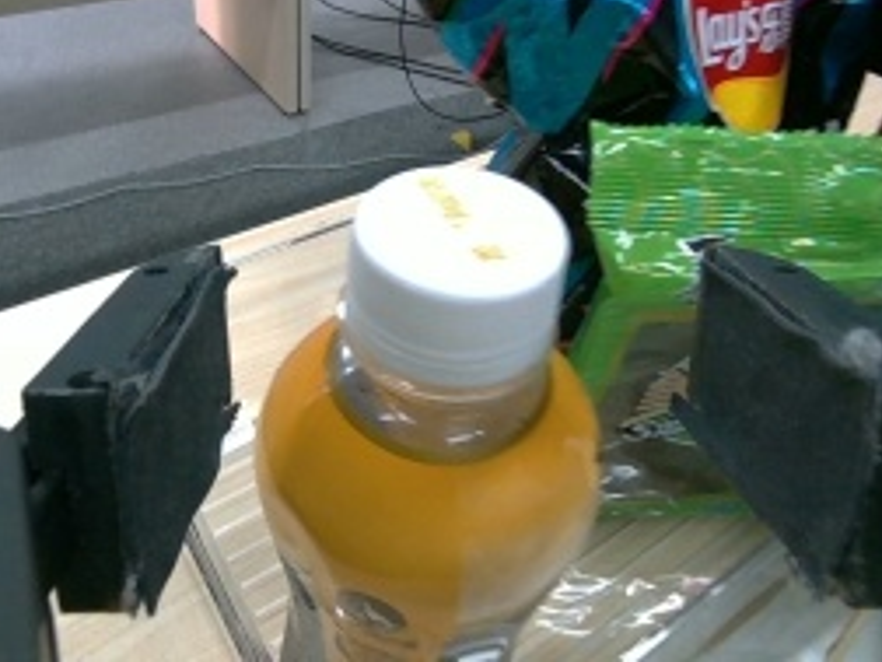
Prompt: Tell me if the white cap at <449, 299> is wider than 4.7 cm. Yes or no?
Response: no

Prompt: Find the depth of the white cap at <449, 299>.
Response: 9.5 cm

